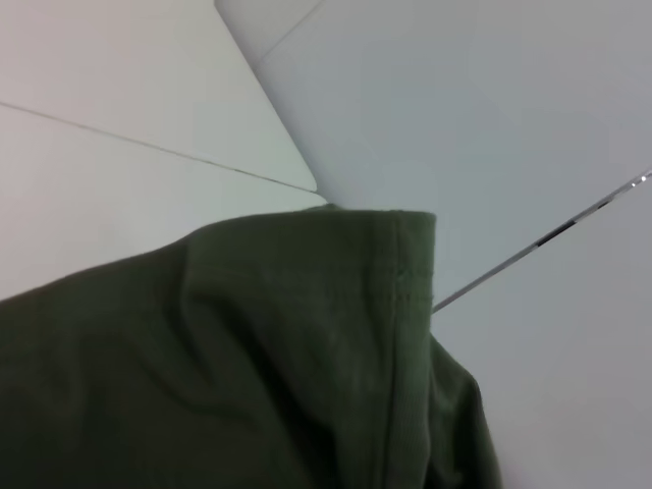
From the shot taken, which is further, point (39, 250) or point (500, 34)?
point (500, 34)

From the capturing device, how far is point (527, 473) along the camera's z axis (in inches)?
25.10

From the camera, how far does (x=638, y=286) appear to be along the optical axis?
59.5 centimetres

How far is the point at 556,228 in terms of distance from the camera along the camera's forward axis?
24.79 inches

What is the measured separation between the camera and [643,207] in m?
0.59

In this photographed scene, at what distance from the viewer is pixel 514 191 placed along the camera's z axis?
64.8cm

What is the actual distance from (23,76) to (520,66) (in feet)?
1.56

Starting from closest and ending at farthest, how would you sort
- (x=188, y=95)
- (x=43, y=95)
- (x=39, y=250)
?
(x=39, y=250) → (x=43, y=95) → (x=188, y=95)

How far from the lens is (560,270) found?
627mm

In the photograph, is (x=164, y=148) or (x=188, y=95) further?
(x=188, y=95)

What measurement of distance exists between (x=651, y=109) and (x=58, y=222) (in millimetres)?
532

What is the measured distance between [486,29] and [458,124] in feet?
0.34

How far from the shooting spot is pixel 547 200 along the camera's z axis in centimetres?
63.3

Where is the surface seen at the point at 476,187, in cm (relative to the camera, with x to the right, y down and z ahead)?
(16.8, -6.5, 66.7)

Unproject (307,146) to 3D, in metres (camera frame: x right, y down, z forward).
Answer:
(-0.015, -0.126, 0.763)

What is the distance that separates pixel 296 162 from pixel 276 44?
0.17 m

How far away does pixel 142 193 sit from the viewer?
421 mm

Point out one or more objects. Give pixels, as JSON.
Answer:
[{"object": "shirt", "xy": [396, 275]}]
